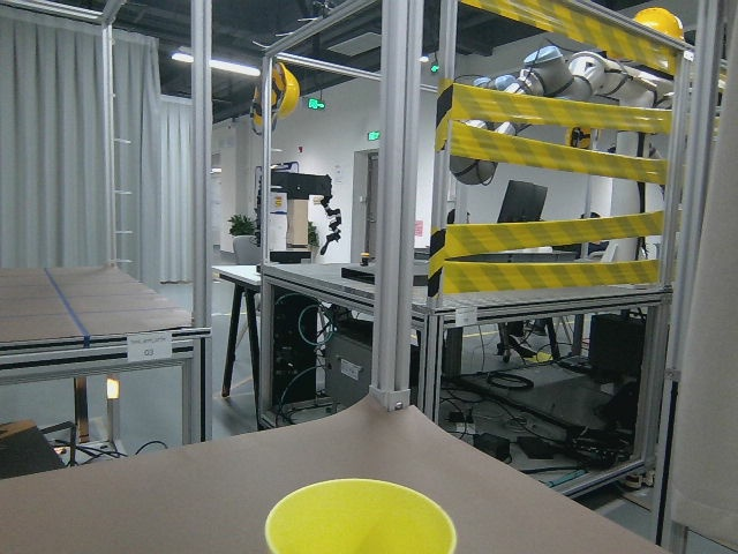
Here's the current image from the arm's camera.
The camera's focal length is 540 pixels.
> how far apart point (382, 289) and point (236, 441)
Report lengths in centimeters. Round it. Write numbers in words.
Twenty-seven centimetres.
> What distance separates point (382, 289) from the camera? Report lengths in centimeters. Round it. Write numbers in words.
Sixty-nine centimetres.
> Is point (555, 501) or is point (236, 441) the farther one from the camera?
Point (236, 441).
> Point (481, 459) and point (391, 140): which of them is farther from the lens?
Point (391, 140).
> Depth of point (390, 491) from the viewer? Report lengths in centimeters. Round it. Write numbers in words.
Twenty-five centimetres.
